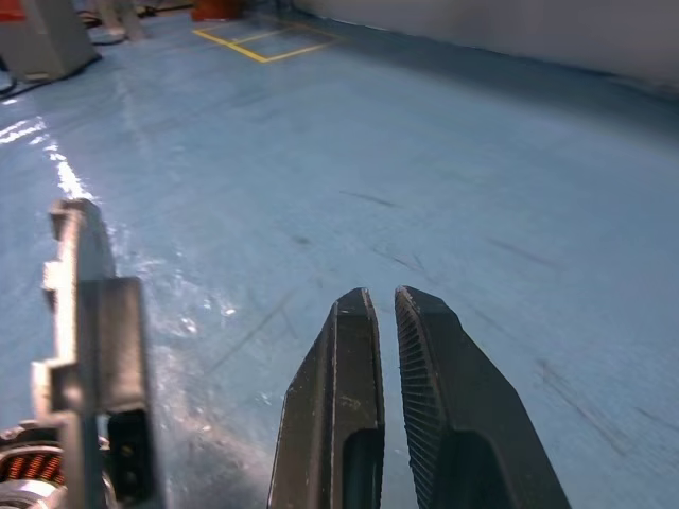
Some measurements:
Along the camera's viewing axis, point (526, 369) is 0.180 m out.
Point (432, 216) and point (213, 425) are 0.176 m apart.
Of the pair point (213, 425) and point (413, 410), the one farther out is point (213, 425).
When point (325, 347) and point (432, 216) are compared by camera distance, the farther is point (432, 216).
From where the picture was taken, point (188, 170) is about 0.349 m away.
